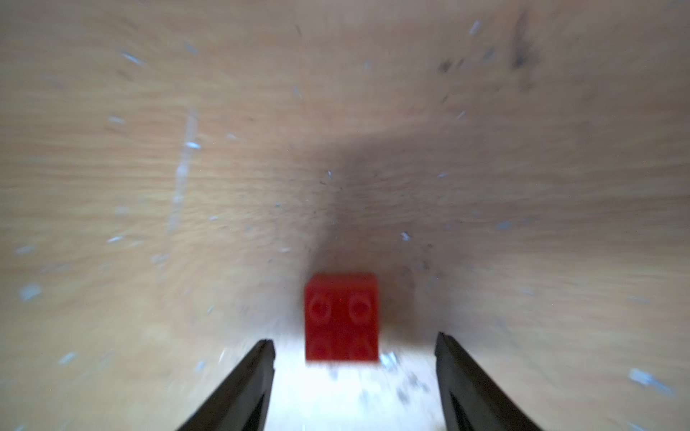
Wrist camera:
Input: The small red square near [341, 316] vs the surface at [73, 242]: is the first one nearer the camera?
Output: Yes
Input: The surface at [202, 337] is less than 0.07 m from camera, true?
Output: No
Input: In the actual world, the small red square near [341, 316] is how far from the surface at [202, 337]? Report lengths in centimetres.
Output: 7.8 cm
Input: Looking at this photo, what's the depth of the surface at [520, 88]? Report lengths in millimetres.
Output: 116 mm
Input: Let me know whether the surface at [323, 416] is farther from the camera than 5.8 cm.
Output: Yes
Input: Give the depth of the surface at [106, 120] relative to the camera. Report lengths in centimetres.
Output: 12.6 cm
